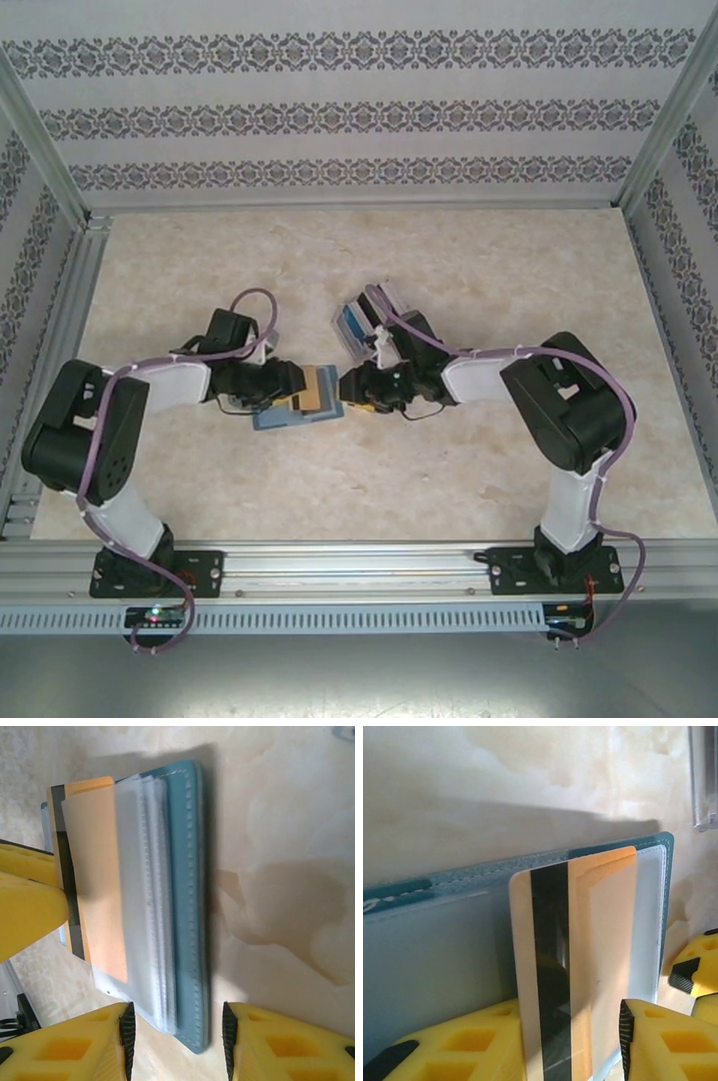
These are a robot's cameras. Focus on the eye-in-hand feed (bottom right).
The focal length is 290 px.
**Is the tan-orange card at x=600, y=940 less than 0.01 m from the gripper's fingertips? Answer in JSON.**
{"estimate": false}

